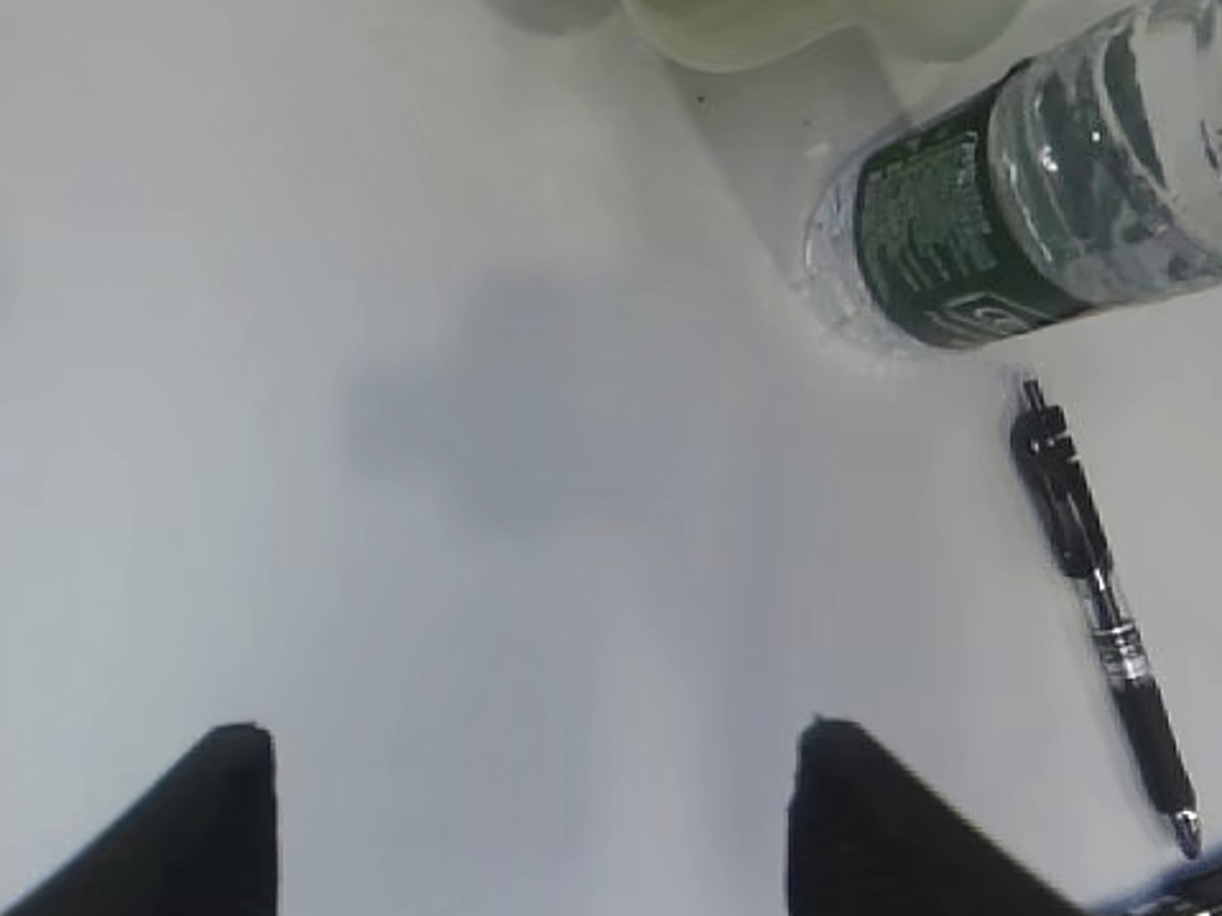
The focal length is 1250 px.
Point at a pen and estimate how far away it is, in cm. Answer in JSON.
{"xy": [1049, 463], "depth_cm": 36.1}
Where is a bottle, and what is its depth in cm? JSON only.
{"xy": [1144, 162], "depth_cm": 24.6}
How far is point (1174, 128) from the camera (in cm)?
24.2
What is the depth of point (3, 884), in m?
0.273
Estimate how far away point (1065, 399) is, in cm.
37.4
